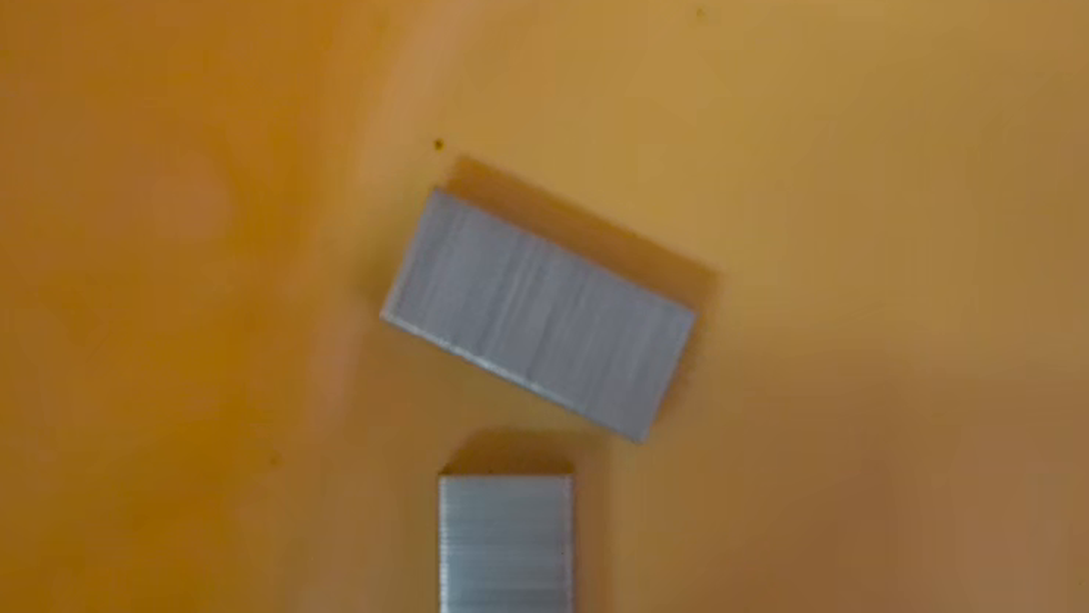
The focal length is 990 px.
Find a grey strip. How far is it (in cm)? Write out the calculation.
Location: (519, 305)
Edge pixels: (407, 253), (671, 379)
Apparent size = sqrt((671 - 407)^2 + (379 - 253)^2) = 293 px
Real size ≈ 2.6 cm
Depth = focal length * real size / apparent size = 990 * 2.6 / 293 = 8.8 cm
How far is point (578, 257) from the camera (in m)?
0.090
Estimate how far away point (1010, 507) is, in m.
0.096
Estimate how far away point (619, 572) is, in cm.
9.6
